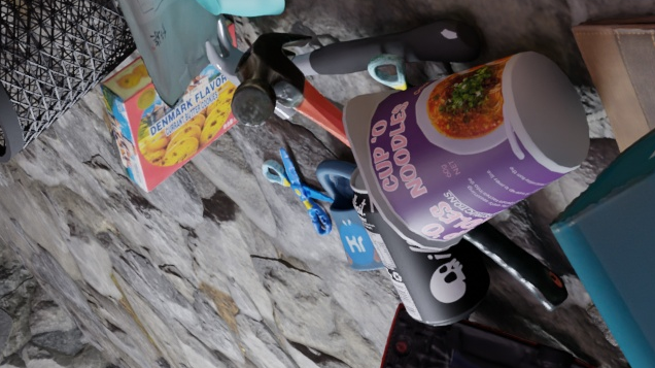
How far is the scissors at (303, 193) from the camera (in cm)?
103.9
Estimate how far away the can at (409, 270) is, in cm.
82.3
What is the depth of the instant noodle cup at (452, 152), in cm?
64.7
